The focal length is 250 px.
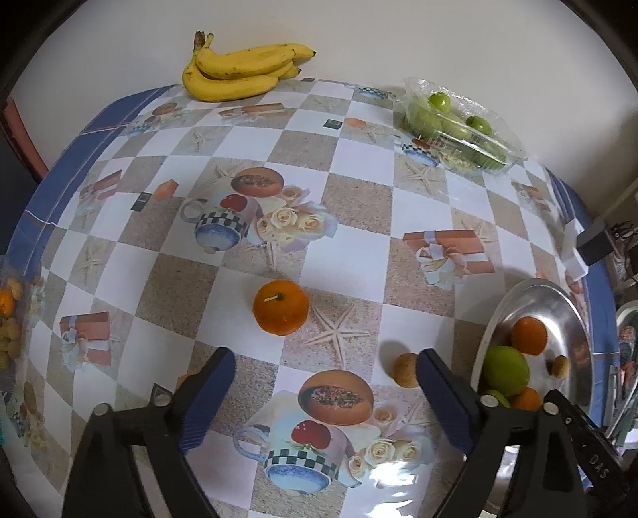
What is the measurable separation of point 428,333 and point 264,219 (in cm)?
16.5

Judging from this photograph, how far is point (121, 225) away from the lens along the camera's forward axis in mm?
190

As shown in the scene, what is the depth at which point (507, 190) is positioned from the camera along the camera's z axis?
0.846ft

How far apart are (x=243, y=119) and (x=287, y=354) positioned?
0.946 ft

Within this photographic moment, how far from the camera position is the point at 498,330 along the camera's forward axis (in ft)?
0.584

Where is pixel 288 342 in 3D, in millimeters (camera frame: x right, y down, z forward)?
(-25, 44, 168)

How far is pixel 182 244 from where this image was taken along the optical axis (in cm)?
18.8

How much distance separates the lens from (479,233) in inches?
8.65

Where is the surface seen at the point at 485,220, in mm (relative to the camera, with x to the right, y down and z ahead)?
(184, -68, 229)

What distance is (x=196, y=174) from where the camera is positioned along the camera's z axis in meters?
0.217

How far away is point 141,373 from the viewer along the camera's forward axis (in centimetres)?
14.5

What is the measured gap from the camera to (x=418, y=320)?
7.14 inches

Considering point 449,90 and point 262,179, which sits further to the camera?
point 449,90

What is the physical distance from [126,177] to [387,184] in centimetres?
31.5

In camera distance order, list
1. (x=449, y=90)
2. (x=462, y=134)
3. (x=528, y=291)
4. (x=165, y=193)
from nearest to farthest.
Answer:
(x=528, y=291) < (x=165, y=193) < (x=462, y=134) < (x=449, y=90)

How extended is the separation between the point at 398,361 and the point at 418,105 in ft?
0.940

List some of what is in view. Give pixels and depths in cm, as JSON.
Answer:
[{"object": "orange", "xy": [281, 307], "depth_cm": 14.8}, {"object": "counter", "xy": [359, 191], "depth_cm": 22.2}]

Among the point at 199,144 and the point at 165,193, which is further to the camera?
the point at 199,144
